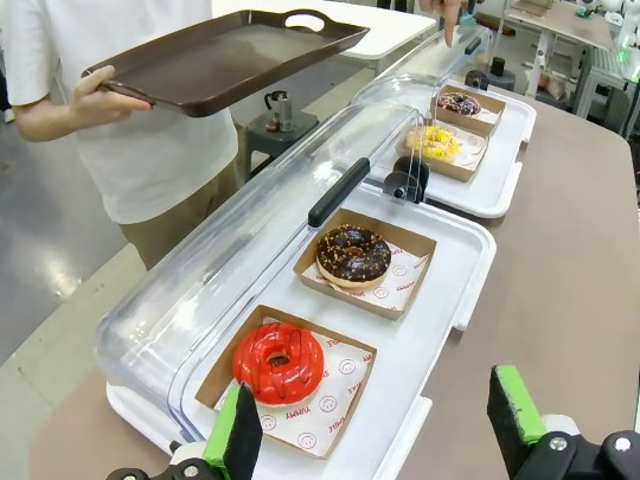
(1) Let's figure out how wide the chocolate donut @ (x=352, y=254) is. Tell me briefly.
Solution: Around 4 in, I'd say.
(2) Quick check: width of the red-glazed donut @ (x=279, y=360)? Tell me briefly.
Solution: Maybe 4 in.
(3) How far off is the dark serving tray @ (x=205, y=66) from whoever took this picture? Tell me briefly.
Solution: Estimated at 21 in.
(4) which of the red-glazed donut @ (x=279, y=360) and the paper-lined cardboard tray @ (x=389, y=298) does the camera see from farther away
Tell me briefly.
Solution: The paper-lined cardboard tray is farther.
